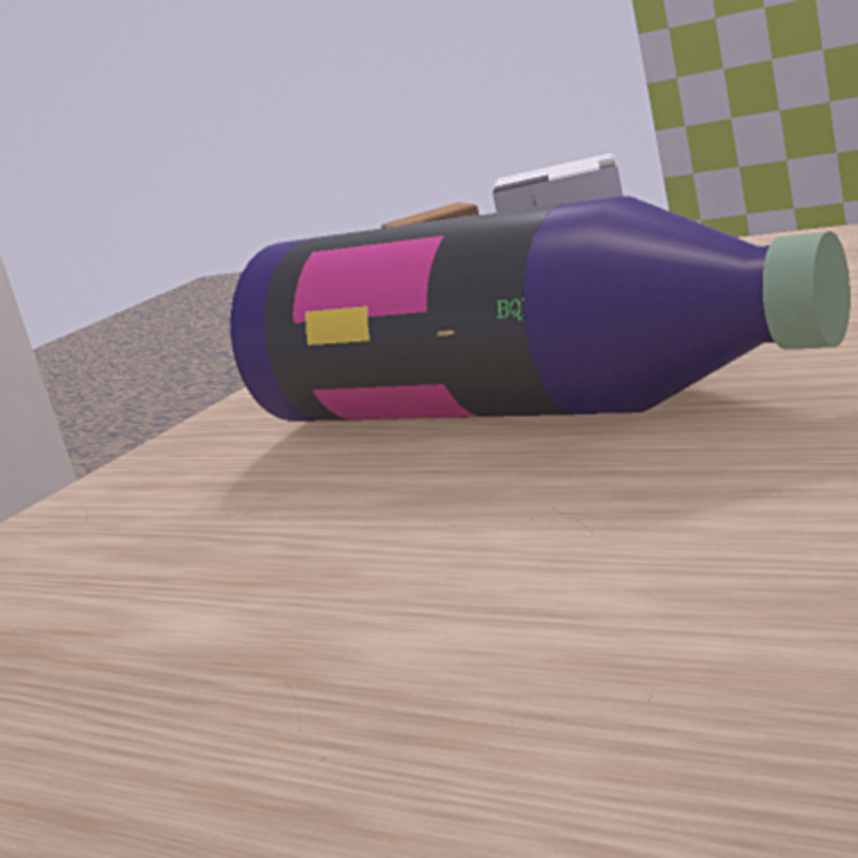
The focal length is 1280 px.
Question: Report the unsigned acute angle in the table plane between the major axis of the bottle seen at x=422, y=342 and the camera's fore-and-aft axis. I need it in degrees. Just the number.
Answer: 53

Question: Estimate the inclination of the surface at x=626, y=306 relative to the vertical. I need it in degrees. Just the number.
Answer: 13

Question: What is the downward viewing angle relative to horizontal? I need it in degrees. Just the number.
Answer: 17

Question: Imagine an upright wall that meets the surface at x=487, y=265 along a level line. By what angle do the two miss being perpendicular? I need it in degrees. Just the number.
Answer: 47

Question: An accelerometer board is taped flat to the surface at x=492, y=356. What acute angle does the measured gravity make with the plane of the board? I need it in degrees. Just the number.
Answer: 6

